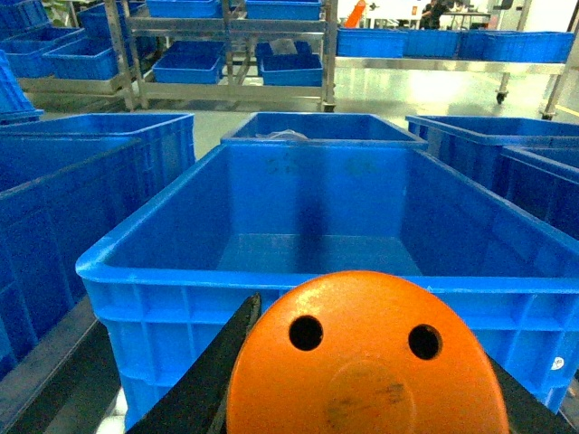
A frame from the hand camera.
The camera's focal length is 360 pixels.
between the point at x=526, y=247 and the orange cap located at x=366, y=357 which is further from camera the point at x=526, y=247
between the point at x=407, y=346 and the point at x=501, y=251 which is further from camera the point at x=501, y=251
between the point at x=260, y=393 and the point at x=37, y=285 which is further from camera the point at x=37, y=285
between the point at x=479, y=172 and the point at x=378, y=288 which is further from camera the point at x=479, y=172
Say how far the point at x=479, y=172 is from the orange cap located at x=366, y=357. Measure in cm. 68.4 cm
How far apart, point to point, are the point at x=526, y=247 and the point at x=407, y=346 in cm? 28.0 cm
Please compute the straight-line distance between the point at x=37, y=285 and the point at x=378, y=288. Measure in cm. 41.1 cm
